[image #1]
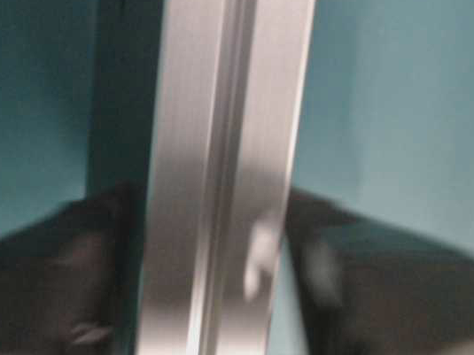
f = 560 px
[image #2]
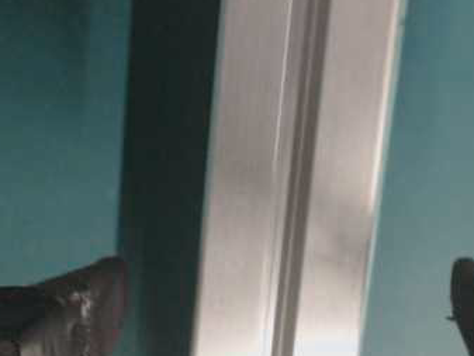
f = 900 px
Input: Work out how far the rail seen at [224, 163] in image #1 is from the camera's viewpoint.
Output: 120 millimetres
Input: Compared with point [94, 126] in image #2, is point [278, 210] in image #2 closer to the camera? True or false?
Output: true
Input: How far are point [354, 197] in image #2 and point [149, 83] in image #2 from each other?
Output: 64 millimetres
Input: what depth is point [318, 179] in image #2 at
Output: 172 millimetres
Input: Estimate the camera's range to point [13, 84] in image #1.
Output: 167 millimetres
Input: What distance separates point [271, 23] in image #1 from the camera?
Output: 111 millimetres
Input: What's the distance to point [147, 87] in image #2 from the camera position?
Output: 213 millimetres
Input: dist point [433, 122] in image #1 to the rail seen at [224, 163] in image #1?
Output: 91 millimetres
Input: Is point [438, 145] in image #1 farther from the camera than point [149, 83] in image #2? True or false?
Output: false
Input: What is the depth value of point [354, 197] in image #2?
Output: 173 millimetres
